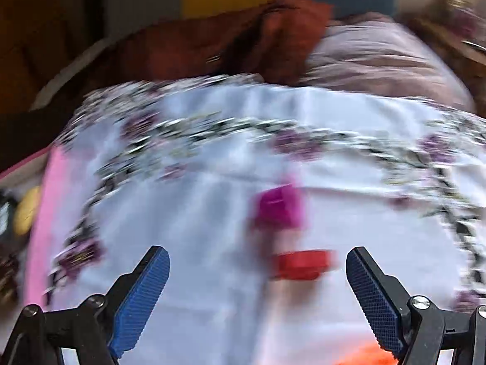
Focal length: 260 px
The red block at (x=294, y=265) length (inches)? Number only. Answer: 1.8
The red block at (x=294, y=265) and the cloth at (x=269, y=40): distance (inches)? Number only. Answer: 20.4
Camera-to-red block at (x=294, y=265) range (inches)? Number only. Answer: 7.3
